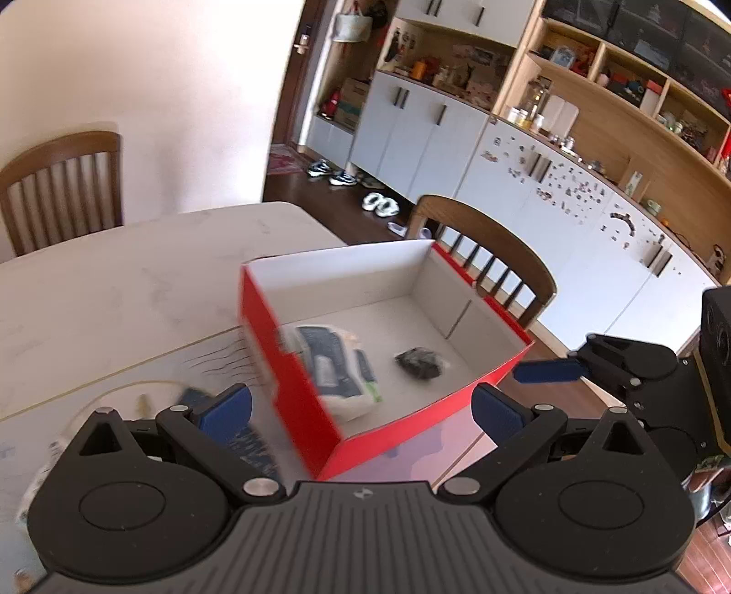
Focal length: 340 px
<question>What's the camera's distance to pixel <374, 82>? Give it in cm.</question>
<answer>222 centimeters</answer>
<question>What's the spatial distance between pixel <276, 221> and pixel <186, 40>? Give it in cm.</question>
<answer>81 centimeters</answer>
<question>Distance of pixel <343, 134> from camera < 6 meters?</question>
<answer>yes</answer>
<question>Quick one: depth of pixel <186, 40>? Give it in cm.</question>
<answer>74 centimeters</answer>
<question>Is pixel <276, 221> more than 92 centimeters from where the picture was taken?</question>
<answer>no</answer>
